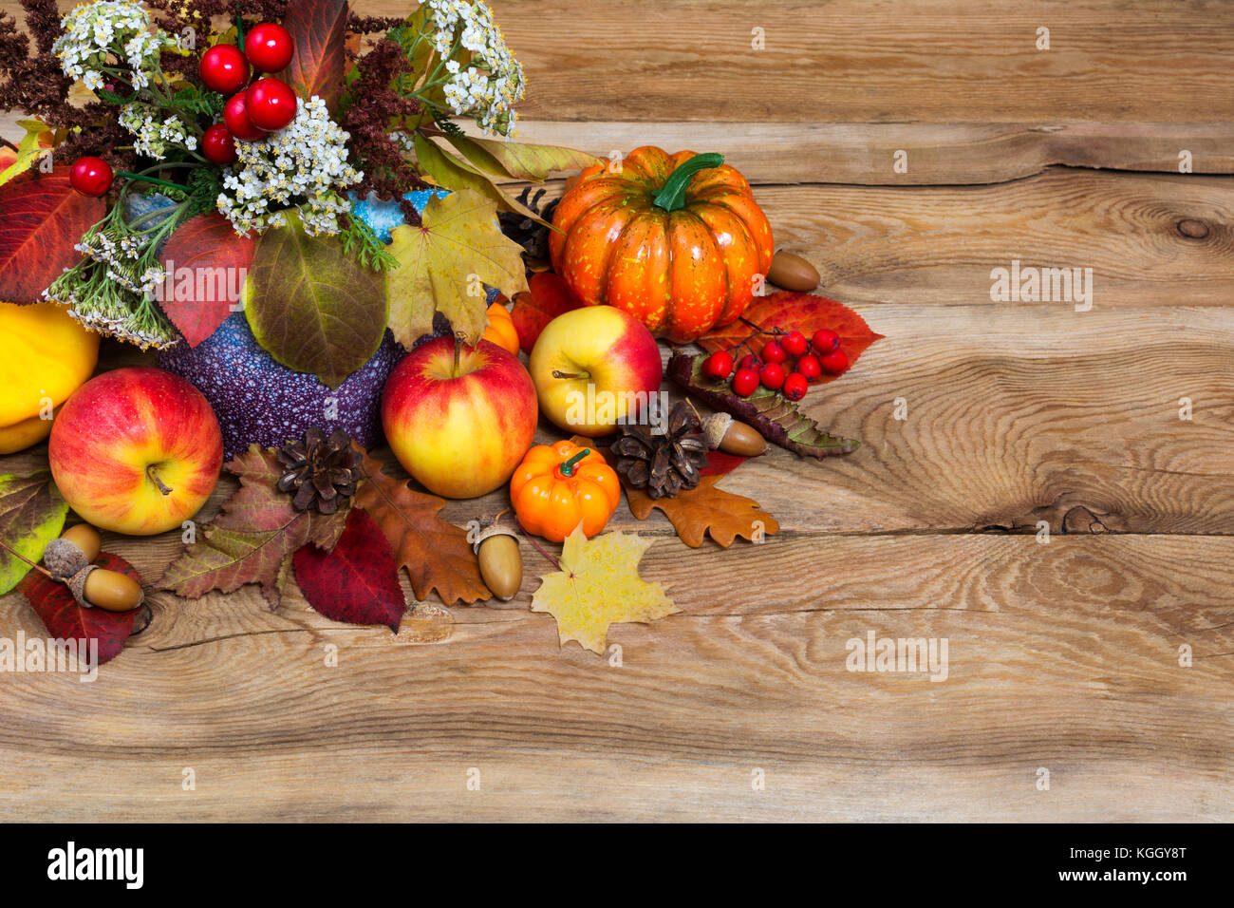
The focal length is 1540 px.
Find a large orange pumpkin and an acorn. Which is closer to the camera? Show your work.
Large orange pumpkin: at (663, 239), depth ≈ 70.4 cm
Acorn: at (500, 561), depth ≈ 63.9 cm
Depths: 63.9 < 70.4
Closer: acorn
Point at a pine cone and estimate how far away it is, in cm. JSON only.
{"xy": [663, 455], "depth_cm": 67.1}
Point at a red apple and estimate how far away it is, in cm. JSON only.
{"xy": [136, 451], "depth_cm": 61.2}
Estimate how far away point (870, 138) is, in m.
0.858
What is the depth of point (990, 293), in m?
0.782
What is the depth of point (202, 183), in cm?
60.2
